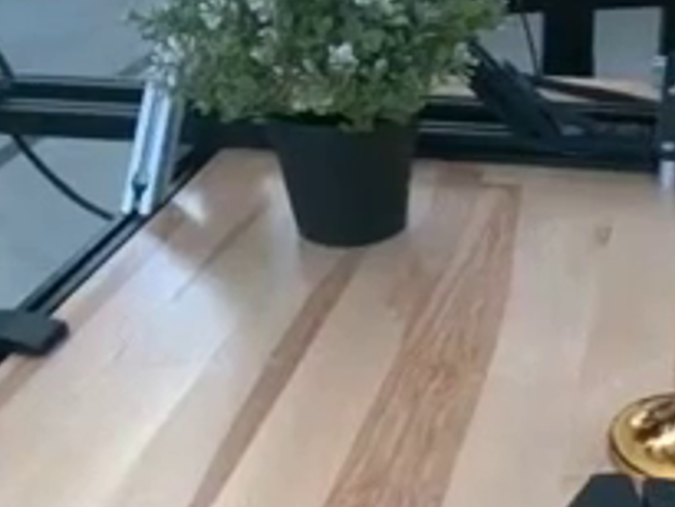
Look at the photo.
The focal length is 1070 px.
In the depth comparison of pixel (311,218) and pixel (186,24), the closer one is pixel (186,24).
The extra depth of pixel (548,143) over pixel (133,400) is 20 centimetres.
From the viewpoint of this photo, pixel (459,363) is 52 centimetres away.
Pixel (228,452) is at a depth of 47 centimetres.
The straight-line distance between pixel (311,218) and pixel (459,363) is 16 centimetres.
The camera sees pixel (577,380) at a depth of 49 centimetres.
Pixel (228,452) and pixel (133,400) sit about 6 centimetres from each other.
